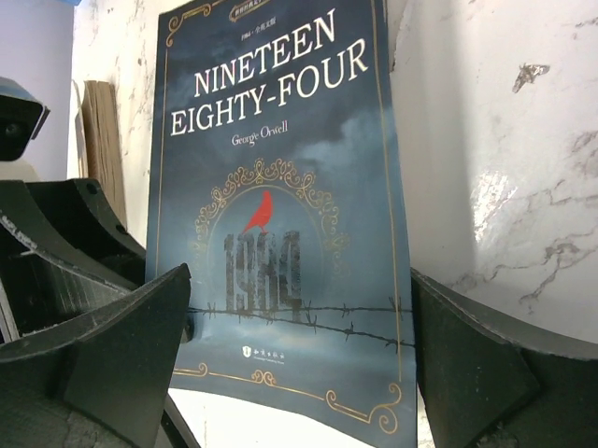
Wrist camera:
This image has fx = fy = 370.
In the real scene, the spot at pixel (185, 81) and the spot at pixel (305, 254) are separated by 0.121 m, point to point.
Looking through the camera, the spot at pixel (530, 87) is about 0.118 m away.
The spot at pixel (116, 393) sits 0.089 m from the camera.
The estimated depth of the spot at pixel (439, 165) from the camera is 0.142 m.
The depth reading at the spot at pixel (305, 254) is 0.152 m.
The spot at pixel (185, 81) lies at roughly 0.199 m from the camera.
